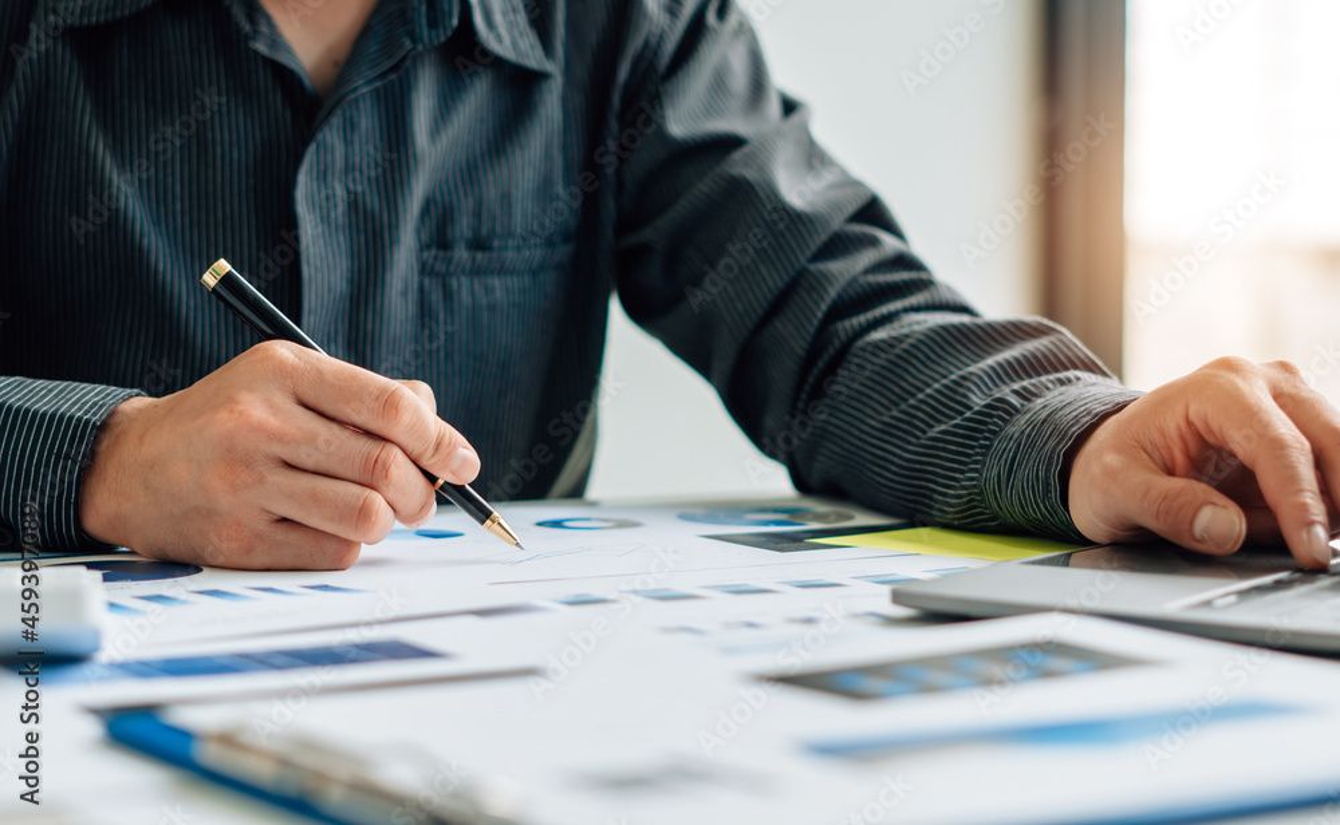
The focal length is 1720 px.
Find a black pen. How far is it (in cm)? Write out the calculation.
Position in the image: (291, 331)
Edge pixels: (211, 267), (519, 545)
Span in pixels = sqrt((519 - 211)**2 + (545 - 267)**2) = 415 px
True span ~ 12.7 cm
Distance from the camera = focal length * true span / span in pixels = 1720 * 12.7 / 415 = 52.6 cm
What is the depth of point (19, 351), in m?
0.666
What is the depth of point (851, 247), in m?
0.686
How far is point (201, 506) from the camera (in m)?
0.497
